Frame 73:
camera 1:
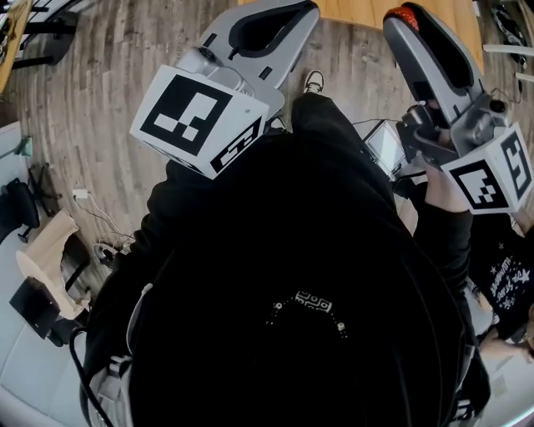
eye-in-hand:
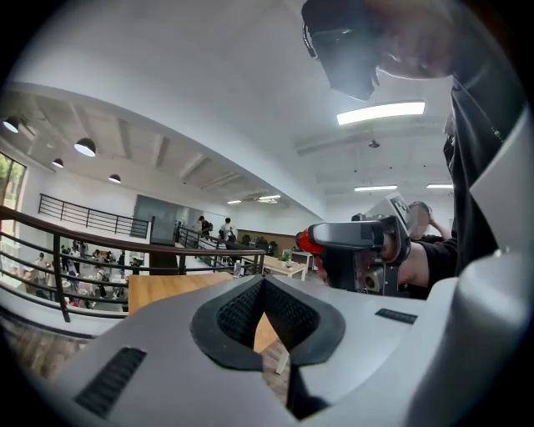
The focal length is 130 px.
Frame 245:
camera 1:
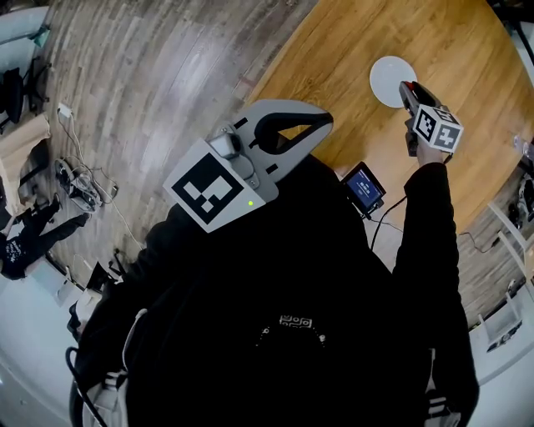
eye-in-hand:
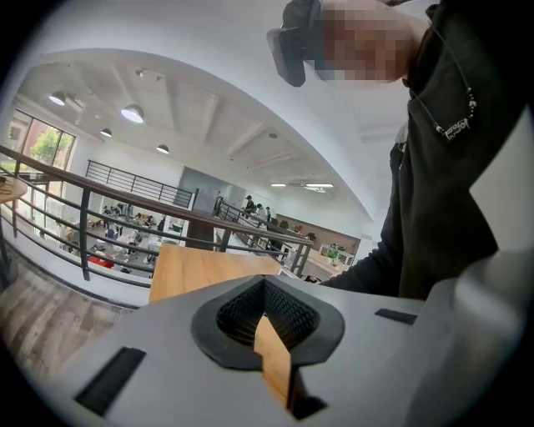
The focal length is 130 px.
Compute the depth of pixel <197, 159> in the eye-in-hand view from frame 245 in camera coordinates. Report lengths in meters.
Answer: Somewhere near 5.25 m.
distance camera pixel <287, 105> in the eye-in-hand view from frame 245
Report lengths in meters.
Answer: Its depth is about 1.13 m.
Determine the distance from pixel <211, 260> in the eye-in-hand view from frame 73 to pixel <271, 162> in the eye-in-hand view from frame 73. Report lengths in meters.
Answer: I get 3.10 m.
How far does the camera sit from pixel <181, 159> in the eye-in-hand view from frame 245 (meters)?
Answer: The depth is 4.87 m.
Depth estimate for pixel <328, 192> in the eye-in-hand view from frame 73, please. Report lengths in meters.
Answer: Its depth is about 4.66 m.
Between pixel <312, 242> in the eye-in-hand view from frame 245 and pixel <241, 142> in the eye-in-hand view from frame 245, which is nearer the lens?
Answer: It looks like pixel <312, 242> in the eye-in-hand view from frame 245 is nearer.
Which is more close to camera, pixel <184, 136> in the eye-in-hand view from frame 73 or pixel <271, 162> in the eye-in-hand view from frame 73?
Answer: pixel <184, 136> in the eye-in-hand view from frame 73
